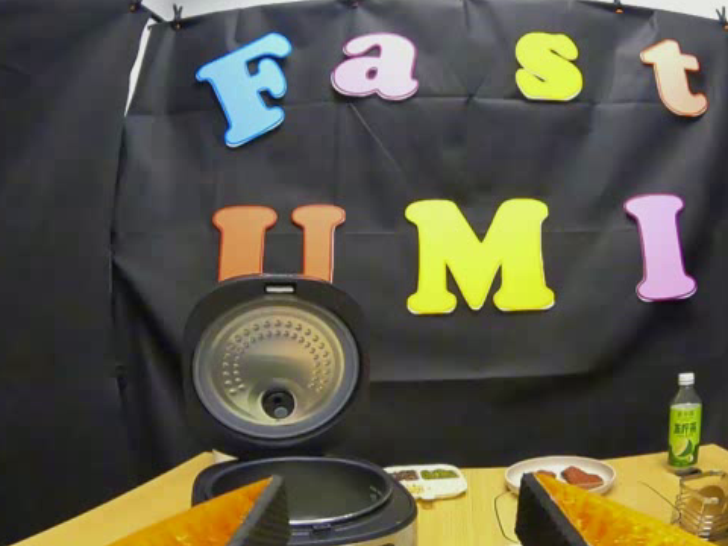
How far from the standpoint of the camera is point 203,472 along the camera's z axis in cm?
48.9

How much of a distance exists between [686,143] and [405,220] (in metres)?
0.786

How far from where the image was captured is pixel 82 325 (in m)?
0.989

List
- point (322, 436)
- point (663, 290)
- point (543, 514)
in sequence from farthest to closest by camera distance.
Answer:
point (663, 290) > point (322, 436) > point (543, 514)

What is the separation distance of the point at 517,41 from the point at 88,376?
1.436m

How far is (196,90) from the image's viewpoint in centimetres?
116.5

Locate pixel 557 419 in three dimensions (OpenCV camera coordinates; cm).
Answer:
(43.4, 38.1, 99.3)

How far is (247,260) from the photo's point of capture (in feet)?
3.584

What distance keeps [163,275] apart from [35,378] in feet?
1.372

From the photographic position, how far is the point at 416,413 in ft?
3.329

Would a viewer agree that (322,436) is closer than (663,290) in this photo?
Yes

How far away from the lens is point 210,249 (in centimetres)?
110.2

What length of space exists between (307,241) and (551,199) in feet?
1.889

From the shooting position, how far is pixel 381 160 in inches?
43.44

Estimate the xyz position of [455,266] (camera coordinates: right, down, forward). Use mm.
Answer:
(202, -17, 1055)

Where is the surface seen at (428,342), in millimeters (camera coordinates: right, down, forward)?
(139, 171, 1038)

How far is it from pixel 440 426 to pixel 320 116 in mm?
874

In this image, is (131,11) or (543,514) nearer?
(543,514)

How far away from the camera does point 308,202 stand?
1.109 meters

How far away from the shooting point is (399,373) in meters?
1.029

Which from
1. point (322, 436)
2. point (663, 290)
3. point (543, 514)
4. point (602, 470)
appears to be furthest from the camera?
point (663, 290)

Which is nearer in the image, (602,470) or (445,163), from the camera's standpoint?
(602,470)

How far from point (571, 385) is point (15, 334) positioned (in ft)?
4.037
